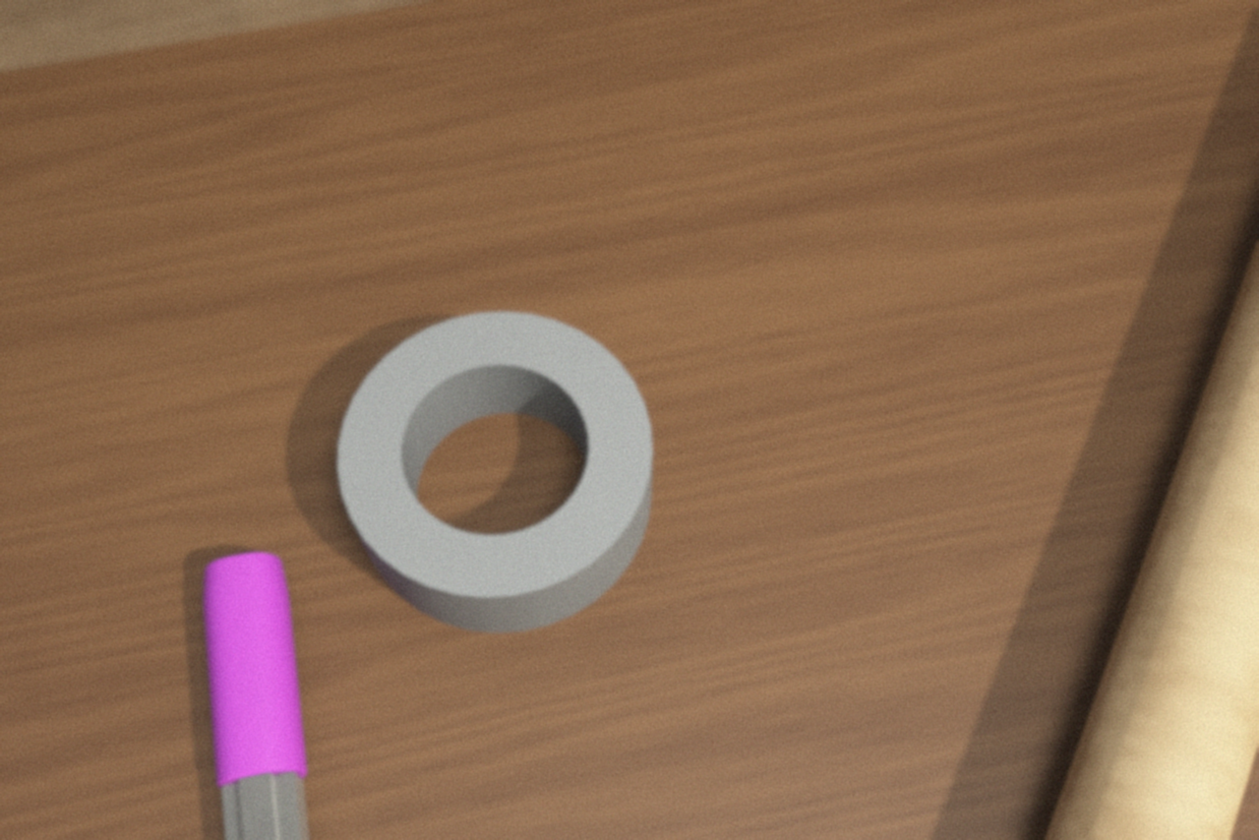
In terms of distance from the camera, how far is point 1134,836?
0.207 meters

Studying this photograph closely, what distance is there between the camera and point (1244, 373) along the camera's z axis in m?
0.244

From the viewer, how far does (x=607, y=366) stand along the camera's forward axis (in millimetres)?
249

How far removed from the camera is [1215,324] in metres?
0.273

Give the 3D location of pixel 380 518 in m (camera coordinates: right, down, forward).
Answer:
(-0.041, 0.016, 0.236)

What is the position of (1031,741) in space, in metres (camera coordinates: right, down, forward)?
(0.067, 0.054, 0.238)

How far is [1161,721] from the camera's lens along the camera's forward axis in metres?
0.215

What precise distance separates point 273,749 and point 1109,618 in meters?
0.143

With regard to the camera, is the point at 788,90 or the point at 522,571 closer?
the point at 522,571

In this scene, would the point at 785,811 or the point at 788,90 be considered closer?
the point at 785,811

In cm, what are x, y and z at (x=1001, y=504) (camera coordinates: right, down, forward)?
(6.7, 1.5, 25.7)

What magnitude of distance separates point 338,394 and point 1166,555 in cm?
14.9

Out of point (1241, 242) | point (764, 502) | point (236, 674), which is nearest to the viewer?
point (236, 674)

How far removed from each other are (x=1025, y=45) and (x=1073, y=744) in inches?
5.90

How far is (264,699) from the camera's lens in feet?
0.755

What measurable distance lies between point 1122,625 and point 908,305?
0.075m

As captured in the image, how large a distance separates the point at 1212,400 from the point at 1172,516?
0.080ft

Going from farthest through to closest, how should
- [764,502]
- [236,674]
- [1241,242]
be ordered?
[1241,242] → [764,502] → [236,674]

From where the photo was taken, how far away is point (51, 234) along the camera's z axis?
0.933ft

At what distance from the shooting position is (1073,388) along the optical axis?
0.268 m

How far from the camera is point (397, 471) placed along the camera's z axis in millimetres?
240

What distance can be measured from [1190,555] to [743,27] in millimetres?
147
